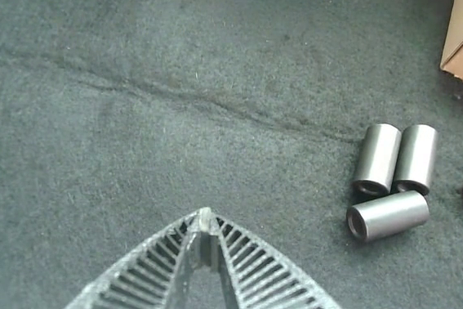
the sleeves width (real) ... 0.018 m
